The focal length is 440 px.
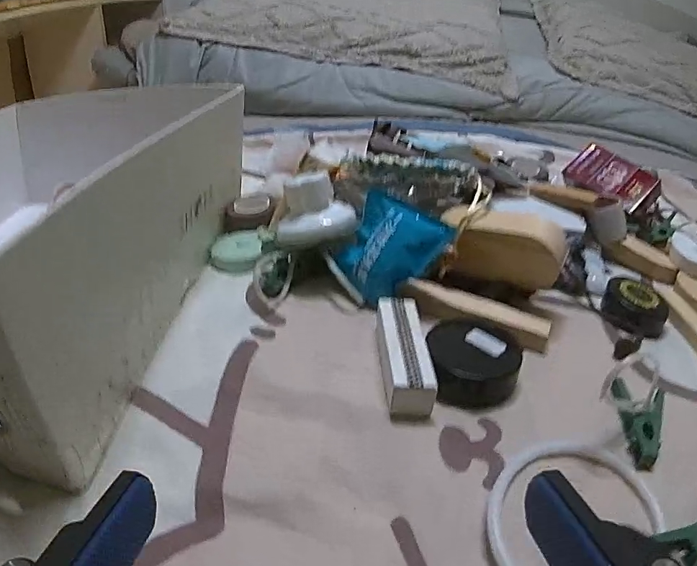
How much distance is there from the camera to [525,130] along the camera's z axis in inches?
28.77

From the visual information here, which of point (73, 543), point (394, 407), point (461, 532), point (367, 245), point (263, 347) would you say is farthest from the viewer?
point (367, 245)

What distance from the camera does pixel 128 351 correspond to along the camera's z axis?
0.635ft

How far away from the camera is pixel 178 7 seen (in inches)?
41.38

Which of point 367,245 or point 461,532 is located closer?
point 461,532

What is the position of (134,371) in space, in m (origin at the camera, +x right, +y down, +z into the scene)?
(-0.108, 0.042, 0.202)

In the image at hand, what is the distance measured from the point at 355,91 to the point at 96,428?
720mm

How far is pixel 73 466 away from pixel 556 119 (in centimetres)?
89.8

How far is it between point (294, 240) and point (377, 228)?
5.0 cm

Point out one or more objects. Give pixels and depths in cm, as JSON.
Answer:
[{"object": "white box", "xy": [1, 261], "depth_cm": 9.9}]

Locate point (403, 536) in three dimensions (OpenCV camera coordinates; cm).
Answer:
(2.0, 8.9, 13.9)

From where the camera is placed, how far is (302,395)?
196 mm

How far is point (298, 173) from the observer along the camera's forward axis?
306 millimetres

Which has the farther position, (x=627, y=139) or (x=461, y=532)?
(x=627, y=139)

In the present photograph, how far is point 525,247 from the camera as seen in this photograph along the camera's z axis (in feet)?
0.76

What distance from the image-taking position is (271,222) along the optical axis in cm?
33.1

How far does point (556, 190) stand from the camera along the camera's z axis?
31.8 cm

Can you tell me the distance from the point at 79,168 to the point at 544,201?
429 millimetres
